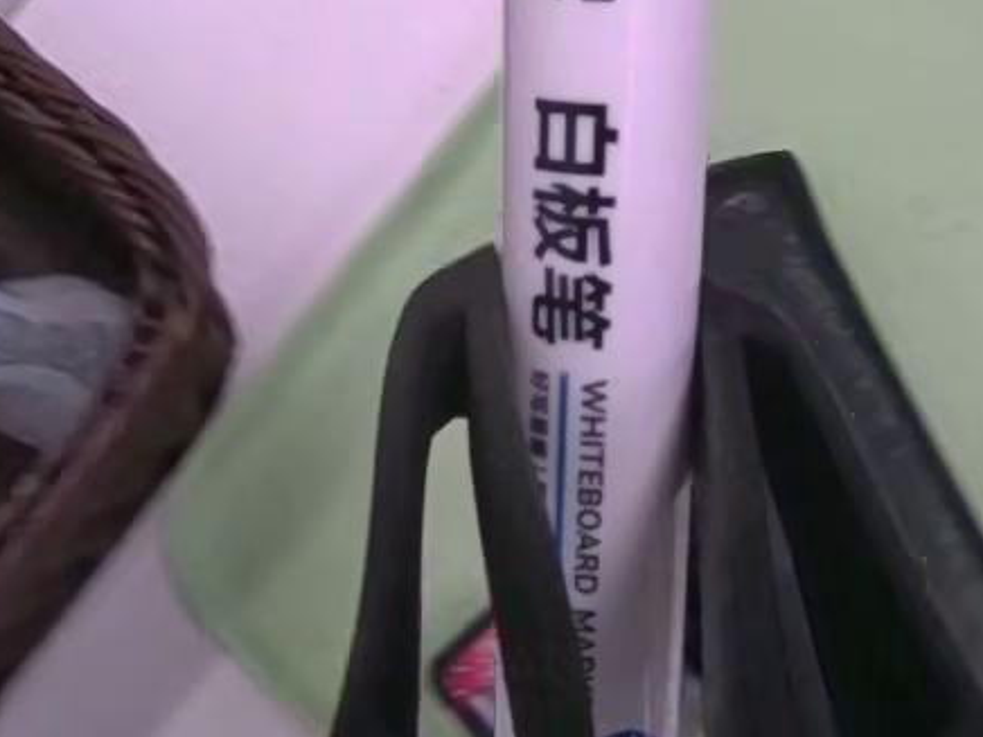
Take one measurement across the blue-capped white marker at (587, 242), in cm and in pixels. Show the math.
True span ~ 1.7 cm
Endpoints: (503, 242), (699, 244)
Span in pixels = sqrt((699 - 503)**2 + (244 - 242)**2) = 196 px
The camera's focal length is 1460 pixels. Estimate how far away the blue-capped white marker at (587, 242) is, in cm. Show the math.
Distance from the camera = focal length * true span / span in pixels = 1460 * 1.7 / 196 = 12.7 cm
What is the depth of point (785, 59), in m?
0.40
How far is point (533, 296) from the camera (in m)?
0.12
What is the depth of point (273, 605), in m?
0.42
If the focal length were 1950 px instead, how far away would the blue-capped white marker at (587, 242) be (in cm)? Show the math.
Distance from the camera = focal length * true span / span in pixels = 1950 * 1.7 / 196 = 16.9 cm
